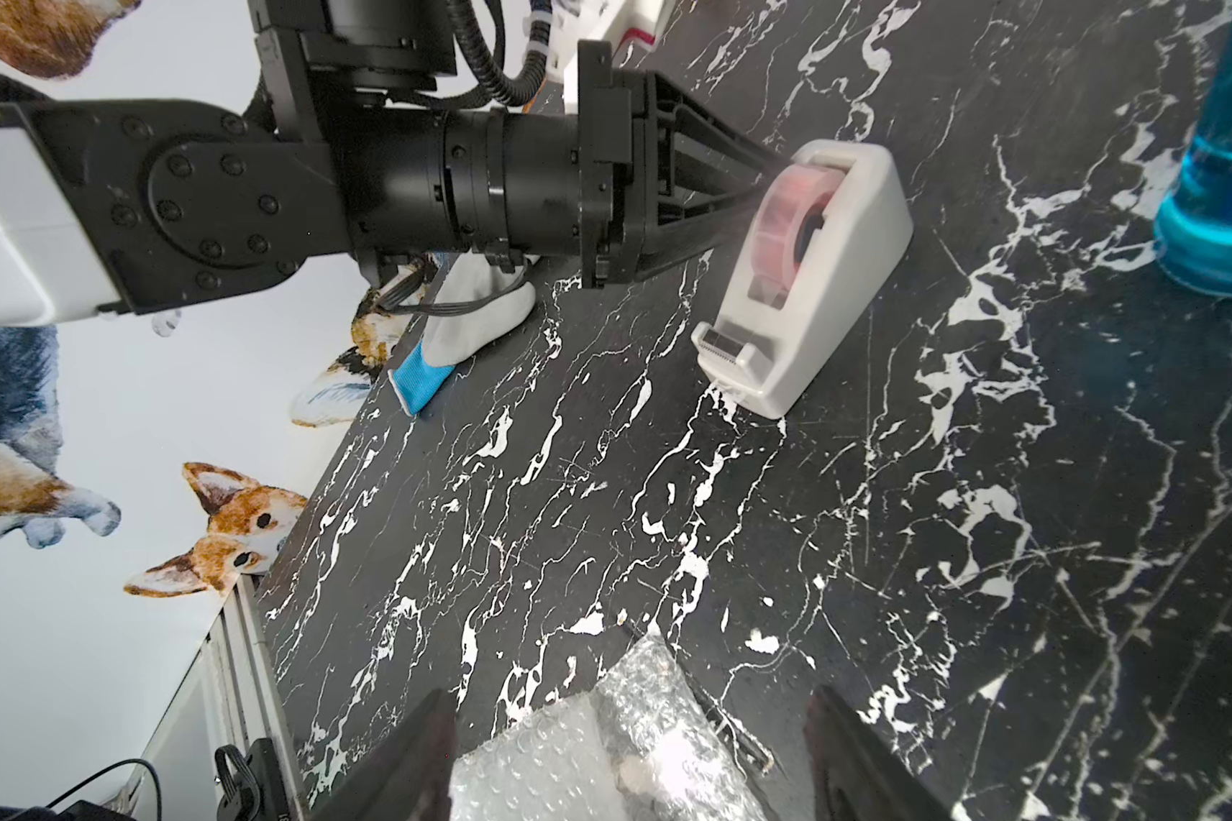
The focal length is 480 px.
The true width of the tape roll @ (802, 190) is 2.5 cm.
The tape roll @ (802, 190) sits 20.4 cm from the camera.
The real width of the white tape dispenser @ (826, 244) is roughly 6.5 cm.
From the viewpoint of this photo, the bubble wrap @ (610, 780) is 22.5 cm away.
